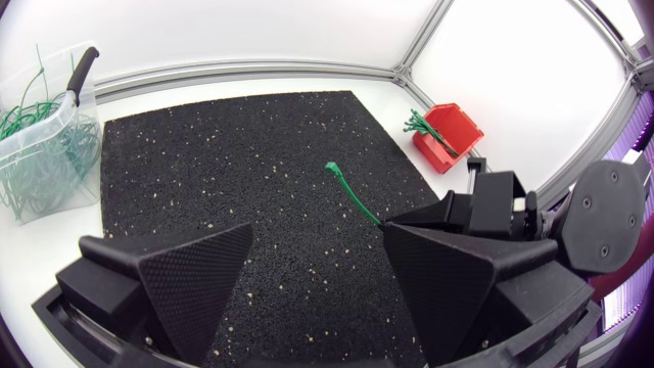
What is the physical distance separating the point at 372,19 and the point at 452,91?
1.286ft

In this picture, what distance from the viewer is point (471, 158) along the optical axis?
0.628 ft

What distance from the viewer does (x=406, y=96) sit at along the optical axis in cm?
80.9

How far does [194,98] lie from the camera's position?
412 mm

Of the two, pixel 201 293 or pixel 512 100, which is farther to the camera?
pixel 512 100

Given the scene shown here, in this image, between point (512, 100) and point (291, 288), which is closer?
point (291, 288)

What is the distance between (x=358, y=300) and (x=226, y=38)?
562 millimetres

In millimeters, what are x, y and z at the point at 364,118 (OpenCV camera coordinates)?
(116, -120, 556)

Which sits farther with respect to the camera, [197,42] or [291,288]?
[197,42]

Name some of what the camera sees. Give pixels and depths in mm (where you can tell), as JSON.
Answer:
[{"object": "tie", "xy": [352, 191]}, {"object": "transparent bin", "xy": [46, 153]}, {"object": "white counter", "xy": [42, 250]}, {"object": "red box", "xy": [449, 133], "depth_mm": 664}]

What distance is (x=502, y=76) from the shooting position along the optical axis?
54.6 cm

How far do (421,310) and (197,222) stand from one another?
0.905ft

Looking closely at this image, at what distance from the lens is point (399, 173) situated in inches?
18.63

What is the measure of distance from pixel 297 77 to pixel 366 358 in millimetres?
627

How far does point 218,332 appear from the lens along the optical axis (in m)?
0.191

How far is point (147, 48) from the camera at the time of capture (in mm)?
338

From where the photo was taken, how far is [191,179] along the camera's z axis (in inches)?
11.67

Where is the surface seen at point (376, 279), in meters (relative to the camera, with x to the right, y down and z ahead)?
(0.086, 0.164, 0.302)
